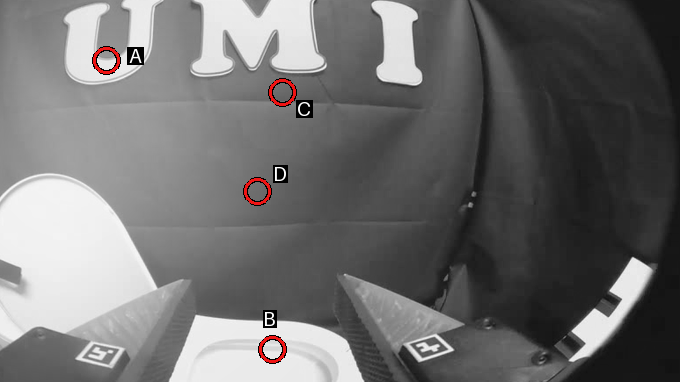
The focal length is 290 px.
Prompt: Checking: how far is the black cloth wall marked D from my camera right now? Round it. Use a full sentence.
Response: From where the picture was taken, the black cloth wall marked D is about 72 cm away.

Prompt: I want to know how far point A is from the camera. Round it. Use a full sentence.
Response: The estimated depth of point A from the camera is 49 cm.

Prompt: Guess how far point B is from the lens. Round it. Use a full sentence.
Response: Relative to the camera, point B sits at a depth of 51 cm.

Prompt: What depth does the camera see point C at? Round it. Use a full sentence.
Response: Point C lies at roughly 68 cm from the camera.

